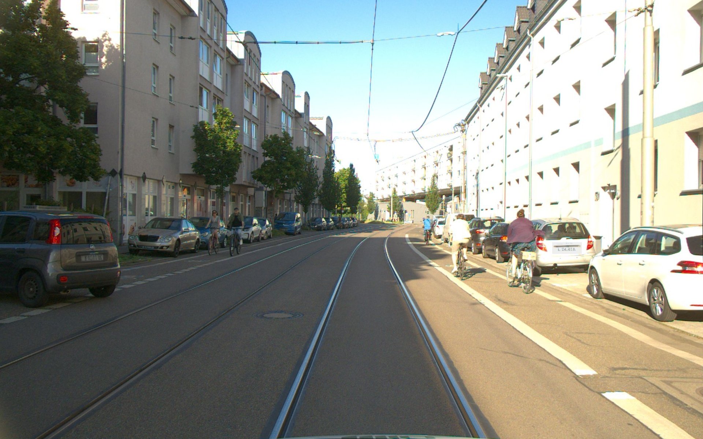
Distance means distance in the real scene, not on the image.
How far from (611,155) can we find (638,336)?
45.1ft

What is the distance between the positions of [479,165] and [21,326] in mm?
44436

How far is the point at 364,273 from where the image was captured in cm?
1605

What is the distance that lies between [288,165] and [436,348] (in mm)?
40957

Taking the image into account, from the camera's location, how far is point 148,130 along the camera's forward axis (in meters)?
30.2

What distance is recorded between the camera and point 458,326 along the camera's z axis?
8.50 meters

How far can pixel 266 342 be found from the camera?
7.18 metres

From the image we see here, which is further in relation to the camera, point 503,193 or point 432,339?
point 503,193

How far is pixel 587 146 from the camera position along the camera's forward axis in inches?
899

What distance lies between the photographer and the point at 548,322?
9.07 metres

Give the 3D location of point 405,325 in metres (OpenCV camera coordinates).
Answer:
(0.69, 1.48, 8.38)

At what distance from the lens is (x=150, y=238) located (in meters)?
22.2

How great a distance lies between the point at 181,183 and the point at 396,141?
1718cm

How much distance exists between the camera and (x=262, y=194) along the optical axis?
5619 cm

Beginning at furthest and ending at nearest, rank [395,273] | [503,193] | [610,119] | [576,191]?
[503,193] > [576,191] > [610,119] > [395,273]

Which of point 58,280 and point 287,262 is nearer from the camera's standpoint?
point 58,280

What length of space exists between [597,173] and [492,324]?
15.3 m

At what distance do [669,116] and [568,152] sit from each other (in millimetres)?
8503

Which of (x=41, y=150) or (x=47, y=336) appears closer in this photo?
(x=47, y=336)

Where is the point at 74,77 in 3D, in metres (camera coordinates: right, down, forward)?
(-10.48, -4.91, 21.92)

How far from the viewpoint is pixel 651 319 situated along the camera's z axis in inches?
379

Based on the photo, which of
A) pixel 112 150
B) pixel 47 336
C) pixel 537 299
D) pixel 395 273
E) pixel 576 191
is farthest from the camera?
pixel 112 150

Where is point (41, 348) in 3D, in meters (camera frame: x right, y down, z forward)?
(-3.59, 1.44, 6.74)
